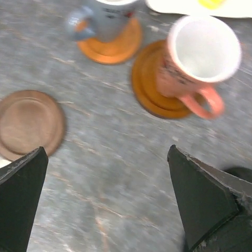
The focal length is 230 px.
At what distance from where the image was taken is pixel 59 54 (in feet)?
0.963

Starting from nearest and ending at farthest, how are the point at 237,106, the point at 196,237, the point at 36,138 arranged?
the point at 196,237 < the point at 36,138 < the point at 237,106

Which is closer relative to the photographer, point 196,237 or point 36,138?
point 196,237

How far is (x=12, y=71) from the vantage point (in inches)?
10.95

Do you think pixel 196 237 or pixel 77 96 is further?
pixel 77 96

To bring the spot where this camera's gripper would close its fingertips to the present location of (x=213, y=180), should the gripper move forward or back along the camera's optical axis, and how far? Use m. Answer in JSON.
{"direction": "back", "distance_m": 0.057}

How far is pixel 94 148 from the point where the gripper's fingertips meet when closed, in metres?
0.132

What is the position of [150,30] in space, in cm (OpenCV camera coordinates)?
(3.4, -13.5, 32.5)

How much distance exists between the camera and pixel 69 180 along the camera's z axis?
0.265 metres

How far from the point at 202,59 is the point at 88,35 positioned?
0.133m

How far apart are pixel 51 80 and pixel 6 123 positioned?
7.5 cm

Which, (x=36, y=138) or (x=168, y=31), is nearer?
(x=36, y=138)

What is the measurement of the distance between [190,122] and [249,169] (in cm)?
8.9

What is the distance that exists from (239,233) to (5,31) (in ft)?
1.081

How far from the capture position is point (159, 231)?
0.272 meters

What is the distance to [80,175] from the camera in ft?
0.879

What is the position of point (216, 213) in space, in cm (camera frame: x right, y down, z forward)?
(3.3, 3.3, 8.6)

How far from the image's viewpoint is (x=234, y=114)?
0.321 metres

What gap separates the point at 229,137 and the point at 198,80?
13.6 cm

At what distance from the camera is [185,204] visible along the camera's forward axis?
11.9cm

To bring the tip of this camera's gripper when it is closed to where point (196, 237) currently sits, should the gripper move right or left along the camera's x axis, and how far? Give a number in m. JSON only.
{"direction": "right", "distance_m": 0.045}

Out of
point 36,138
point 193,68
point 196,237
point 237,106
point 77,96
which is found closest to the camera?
point 196,237

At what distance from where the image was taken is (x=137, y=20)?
324 mm

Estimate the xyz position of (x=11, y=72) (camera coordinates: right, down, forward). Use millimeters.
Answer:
(-145, -68, 278)

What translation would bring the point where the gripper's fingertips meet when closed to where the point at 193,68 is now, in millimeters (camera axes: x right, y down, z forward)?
(78, -73, 79)

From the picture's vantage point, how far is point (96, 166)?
27.3cm

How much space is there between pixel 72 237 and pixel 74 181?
0.061m
